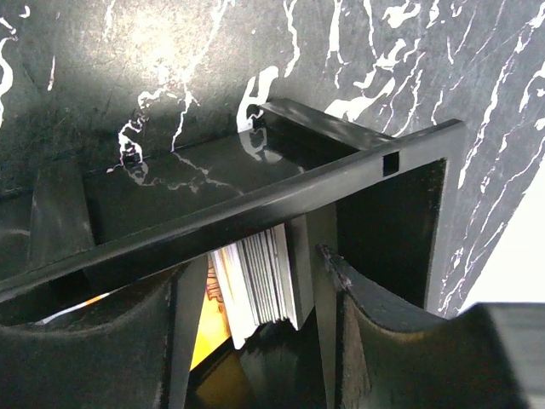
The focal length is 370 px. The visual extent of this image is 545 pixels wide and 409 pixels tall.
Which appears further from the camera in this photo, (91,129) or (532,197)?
(532,197)

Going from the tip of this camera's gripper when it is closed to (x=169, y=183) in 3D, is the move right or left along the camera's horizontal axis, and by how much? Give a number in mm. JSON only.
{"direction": "left", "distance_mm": 30}

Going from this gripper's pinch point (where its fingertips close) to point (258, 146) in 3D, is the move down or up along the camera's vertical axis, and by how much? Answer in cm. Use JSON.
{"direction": "up", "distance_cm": 4.2}

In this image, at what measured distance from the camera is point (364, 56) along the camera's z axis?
0.185 m

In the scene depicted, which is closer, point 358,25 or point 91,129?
point 91,129

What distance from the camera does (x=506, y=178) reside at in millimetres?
300

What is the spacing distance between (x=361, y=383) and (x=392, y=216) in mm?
91

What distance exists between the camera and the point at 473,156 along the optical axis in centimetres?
26.5

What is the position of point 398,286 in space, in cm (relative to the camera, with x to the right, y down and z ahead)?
(5.7, 3.7, 16.6)

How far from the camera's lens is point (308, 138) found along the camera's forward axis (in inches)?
5.52

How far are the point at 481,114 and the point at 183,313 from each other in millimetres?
240

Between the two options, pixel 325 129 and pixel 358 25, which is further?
pixel 358 25

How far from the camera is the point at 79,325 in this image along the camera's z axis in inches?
2.71

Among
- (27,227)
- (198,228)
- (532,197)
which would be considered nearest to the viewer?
(198,228)

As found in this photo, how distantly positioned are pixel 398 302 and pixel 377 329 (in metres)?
0.027

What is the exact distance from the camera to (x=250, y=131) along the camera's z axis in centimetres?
16.6

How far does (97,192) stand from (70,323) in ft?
0.224

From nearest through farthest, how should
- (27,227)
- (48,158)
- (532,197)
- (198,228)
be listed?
(198,228), (27,227), (48,158), (532,197)

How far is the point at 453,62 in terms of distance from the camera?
0.217 m

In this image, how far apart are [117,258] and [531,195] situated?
14.82 inches

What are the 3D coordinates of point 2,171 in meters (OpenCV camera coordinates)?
(-0.096, -0.012, 0.131)

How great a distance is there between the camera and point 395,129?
0.216m

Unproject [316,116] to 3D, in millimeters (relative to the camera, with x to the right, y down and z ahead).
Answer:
(18, -35, 148)

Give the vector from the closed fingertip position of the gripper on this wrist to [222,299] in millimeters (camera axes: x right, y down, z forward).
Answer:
(-15, 21, 7)

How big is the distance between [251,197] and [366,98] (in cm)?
12.8

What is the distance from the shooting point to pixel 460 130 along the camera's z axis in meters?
0.120

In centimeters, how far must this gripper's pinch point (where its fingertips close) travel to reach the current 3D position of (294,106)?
6.6
